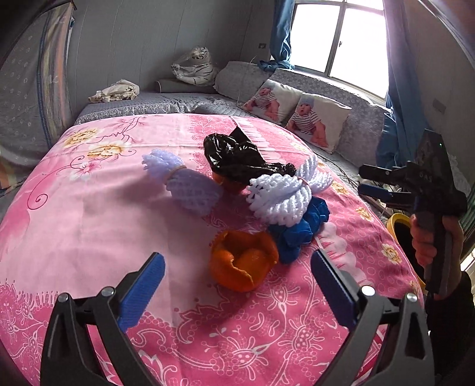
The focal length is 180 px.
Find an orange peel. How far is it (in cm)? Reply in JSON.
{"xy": [243, 264], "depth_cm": 13.5}
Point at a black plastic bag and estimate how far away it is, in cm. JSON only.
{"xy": [237, 157], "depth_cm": 20.9}
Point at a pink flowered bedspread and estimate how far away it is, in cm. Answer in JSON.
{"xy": [89, 225], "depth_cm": 16.0}
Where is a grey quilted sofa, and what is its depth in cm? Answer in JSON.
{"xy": [184, 102], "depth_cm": 128.1}
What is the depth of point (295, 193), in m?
0.181
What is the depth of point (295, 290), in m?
0.158
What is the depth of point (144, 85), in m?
1.622
